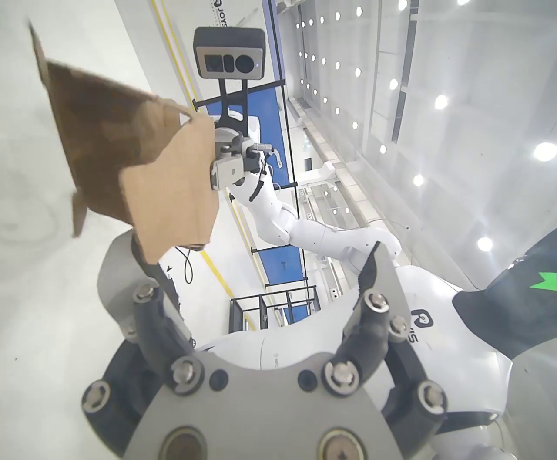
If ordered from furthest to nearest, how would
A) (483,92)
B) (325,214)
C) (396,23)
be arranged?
(325,214) > (396,23) > (483,92)

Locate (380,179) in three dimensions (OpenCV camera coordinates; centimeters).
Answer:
(287.1, -137.1, 516.1)

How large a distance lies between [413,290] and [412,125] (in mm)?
4979

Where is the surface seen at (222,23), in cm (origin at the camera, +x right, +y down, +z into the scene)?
(-45.9, -220.7, 204.8)

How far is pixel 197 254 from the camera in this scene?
202.2 centimetres

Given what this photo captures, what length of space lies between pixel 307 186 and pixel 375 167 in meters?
1.956

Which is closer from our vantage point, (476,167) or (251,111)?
(251,111)

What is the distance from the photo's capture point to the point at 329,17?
5007 millimetres

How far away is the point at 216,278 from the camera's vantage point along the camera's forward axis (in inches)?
93.47

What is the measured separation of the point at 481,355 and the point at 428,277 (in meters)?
0.156

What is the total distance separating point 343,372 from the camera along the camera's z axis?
0.055m

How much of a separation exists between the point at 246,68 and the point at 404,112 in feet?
17.285

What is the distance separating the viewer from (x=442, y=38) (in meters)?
2.869

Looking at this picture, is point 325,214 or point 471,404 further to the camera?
point 325,214

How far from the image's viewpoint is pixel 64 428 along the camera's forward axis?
0.189 meters

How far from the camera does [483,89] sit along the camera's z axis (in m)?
2.612

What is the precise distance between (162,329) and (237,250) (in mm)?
3520

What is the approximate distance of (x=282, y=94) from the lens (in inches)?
104.37

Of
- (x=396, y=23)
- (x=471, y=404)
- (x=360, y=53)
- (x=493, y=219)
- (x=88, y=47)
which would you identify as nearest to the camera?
(x=471, y=404)

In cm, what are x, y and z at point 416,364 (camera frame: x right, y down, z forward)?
(5.1, 4.4, 6.7)

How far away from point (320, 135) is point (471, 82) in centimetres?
431.2

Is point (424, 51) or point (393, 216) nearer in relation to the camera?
point (424, 51)

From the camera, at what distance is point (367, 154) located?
542.3 centimetres
